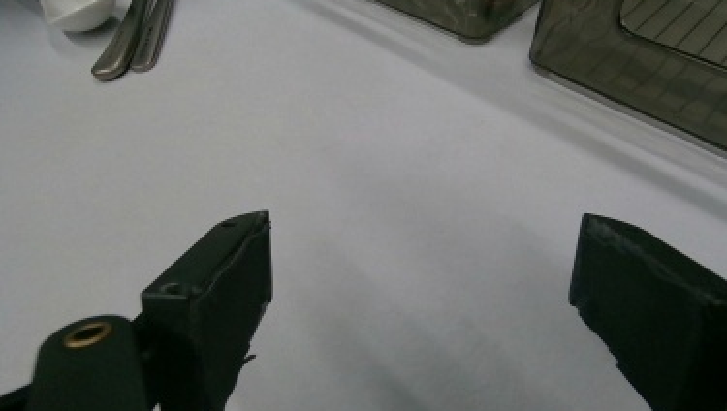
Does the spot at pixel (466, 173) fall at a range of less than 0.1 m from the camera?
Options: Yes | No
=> No
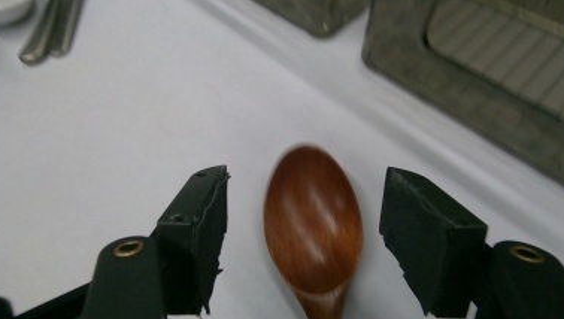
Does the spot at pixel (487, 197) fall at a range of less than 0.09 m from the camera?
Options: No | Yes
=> No
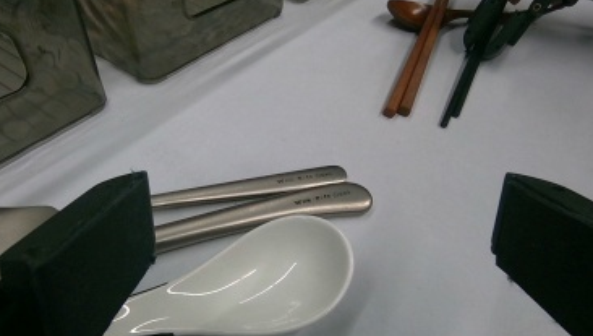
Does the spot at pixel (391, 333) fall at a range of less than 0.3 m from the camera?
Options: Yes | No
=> Yes
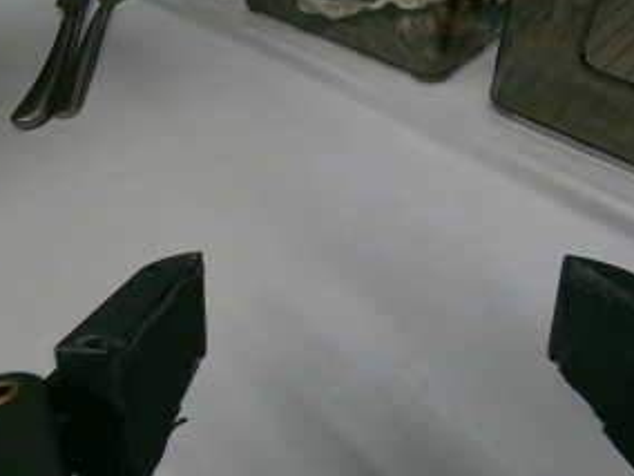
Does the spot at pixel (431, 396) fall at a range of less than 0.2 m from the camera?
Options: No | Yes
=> Yes
